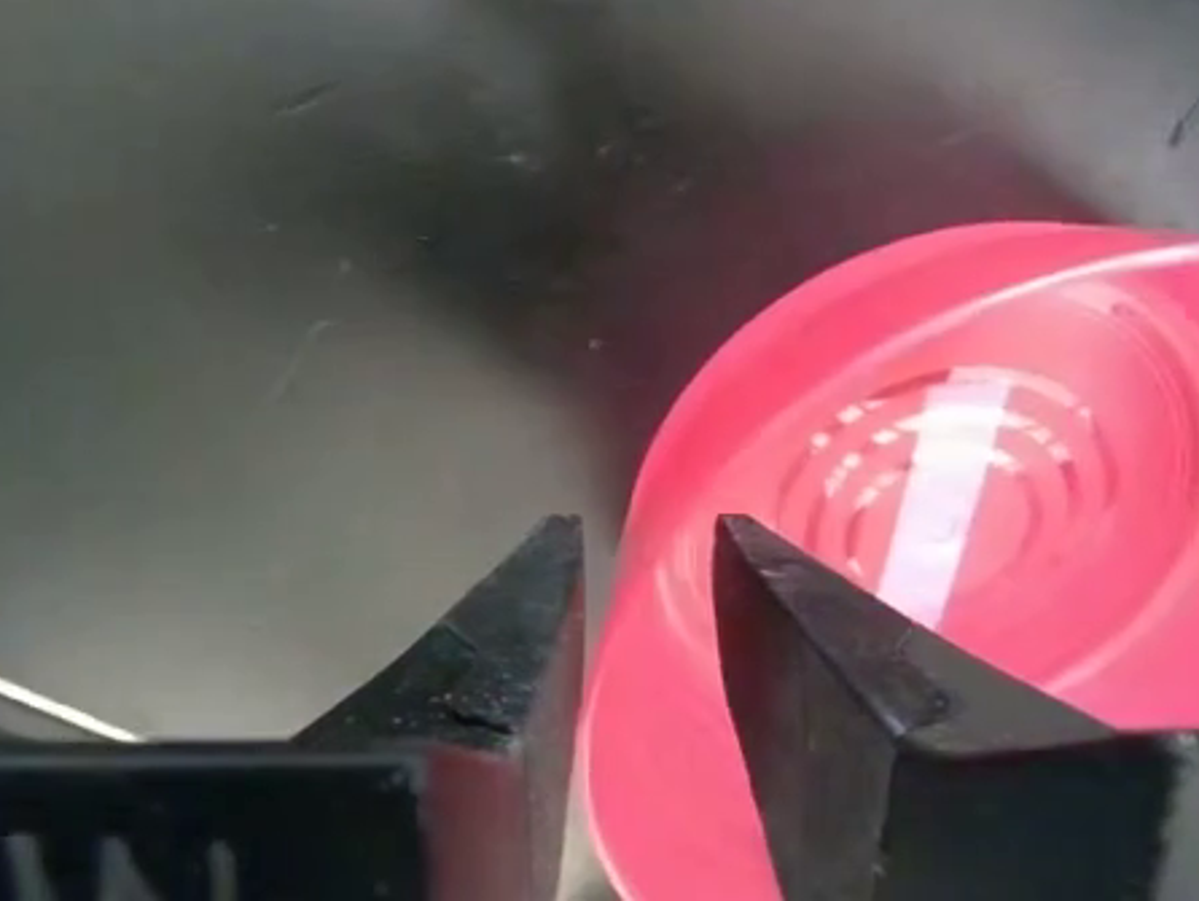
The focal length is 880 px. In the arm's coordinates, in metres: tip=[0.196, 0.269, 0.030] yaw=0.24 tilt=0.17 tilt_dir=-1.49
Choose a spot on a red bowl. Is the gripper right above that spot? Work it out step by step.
Red bowl: at (1087, 428)
Spot straight below the gripper: (661, 460)
Gap right in the image ≈ 0.061 m
Gap up in the image ≈ 0.008 m
Image right, in the arm's axes = (cos(yaw), sin(yaw)) = (cos(0.24), sin(0.24)) = (0.971, 0.238)
Image up, in the arm's axes = (-sin(yaw), cos(yaw)) = (-0.238, 0.971)
Move = gap right × image right + gap up × image up = 0.061 × (0.971, 0.238) + 0.008 × (-0.238, 0.971) = (0.057, 0.022) m
Goal = tip + move = (0.196, 0.269) + (0.057, 0.022) = (0.253, 0.291) m
Length of the move = √(0.057² + 0.022²) = 0.061 m
Lined up (within 0.02 m)? 0.061 ≥ 0.02, so no
